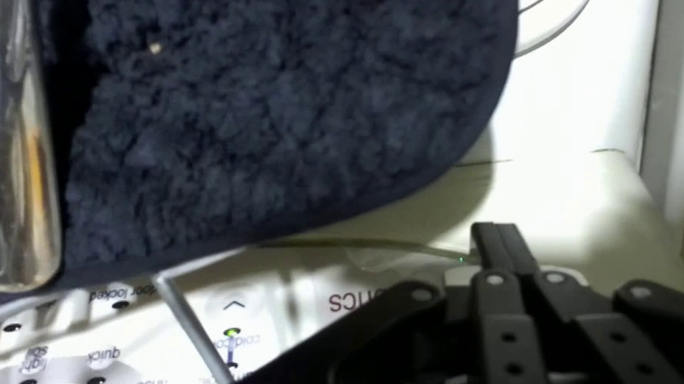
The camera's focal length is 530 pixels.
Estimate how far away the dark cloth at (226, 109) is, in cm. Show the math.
True size ≈ 8.9 cm
Opposite edges: (51, 112), (495, 106)
Size in the image = √((495 − 51)² + (112 − 106)²) = 444 px
Distance = focal length × true size / size in the image = 530 × 8.9 / 444 = 10.6 cm
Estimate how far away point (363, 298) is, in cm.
19.2
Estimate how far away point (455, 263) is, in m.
0.199
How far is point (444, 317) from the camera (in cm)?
12.2
